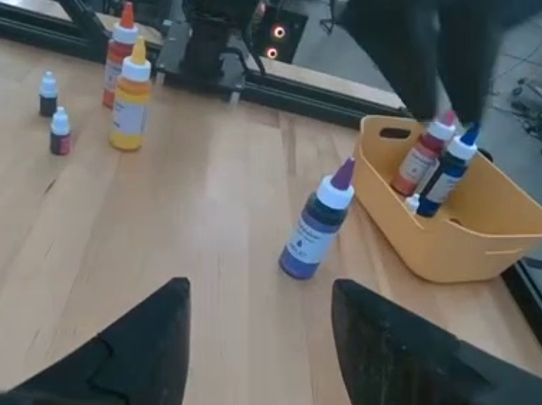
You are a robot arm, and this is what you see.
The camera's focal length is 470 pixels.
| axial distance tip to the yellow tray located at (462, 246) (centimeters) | 28 |
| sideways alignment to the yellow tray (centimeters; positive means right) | 21 |
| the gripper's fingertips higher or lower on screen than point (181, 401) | higher |
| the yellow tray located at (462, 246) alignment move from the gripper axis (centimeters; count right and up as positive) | 21, -10 |
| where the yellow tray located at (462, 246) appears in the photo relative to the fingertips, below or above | above |
